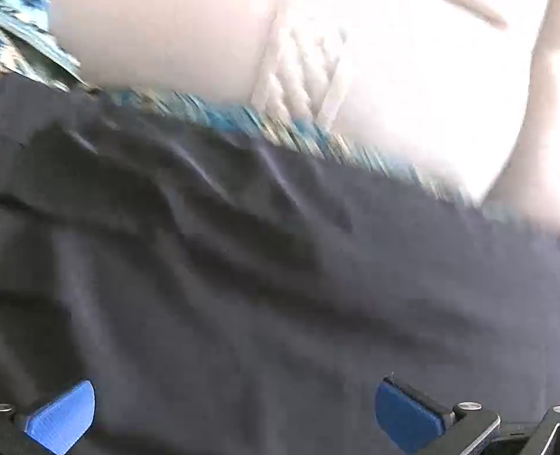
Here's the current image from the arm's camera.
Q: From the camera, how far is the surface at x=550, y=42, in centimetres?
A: About 53.6 cm.
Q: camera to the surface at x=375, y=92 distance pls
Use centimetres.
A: About 49.2 cm.
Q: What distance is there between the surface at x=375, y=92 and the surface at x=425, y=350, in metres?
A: About 0.315 m.
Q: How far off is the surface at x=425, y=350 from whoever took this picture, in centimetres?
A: About 29.5 cm.
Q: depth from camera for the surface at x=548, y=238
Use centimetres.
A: About 56.8 cm.
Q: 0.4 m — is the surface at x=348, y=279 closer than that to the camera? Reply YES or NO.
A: YES.
